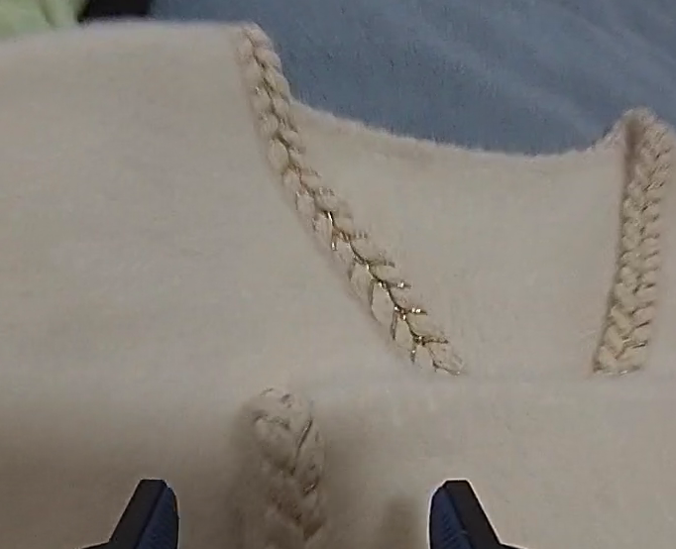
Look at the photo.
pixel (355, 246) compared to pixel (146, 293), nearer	Pixel (146, 293)
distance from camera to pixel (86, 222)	0.147 m
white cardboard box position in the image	Not in view
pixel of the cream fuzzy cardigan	(62, 306)
